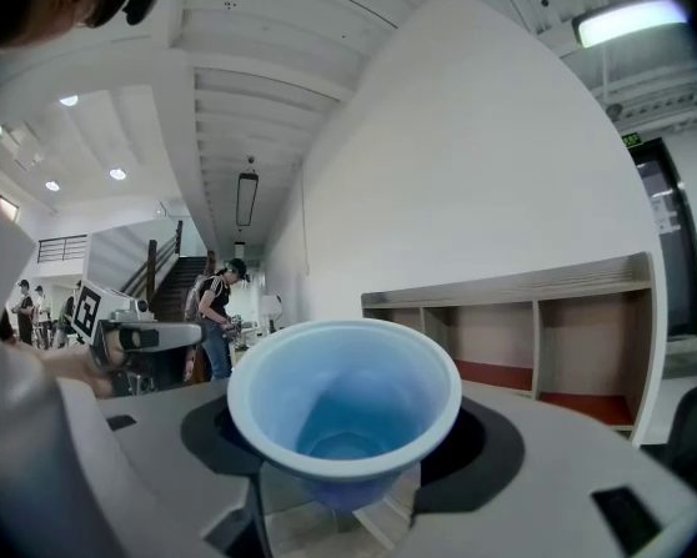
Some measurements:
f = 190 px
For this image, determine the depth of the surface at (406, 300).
74.3 centimeters

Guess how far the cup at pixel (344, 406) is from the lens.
10.1 centimeters

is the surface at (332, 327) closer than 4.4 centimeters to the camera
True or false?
false

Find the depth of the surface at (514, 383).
33.0 centimeters

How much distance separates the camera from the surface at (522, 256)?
39.2 centimeters

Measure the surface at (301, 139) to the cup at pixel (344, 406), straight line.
216.9 centimeters

